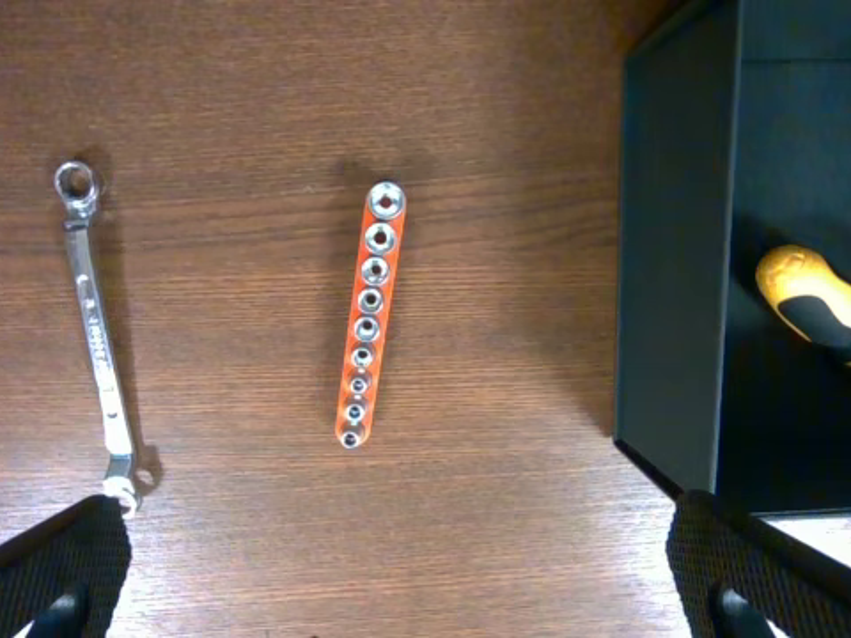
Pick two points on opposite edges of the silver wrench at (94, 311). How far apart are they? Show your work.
Real size: about 16.0 cm
Edges: (73, 162), (121, 503)
Size in pixels = sqrt((121 - 73)^2 + (503 - 162)^2) = 344 px
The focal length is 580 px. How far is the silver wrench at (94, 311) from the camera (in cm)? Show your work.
Depth = focal length * real size / size in pixels = 580 * 16.0 / 344 = 27.0 cm
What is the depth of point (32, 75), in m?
0.25
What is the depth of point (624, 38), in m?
0.26
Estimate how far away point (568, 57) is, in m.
0.26
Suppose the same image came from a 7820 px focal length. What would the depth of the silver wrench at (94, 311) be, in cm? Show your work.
Depth = focal length * real size / size in pixels = 7820 * 16.0 / 344 = 363.7 cm
